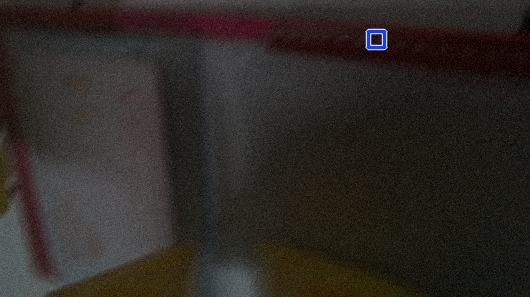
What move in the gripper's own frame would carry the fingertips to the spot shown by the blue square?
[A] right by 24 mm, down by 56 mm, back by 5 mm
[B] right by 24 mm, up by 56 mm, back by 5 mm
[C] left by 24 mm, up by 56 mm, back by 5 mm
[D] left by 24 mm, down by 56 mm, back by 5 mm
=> B
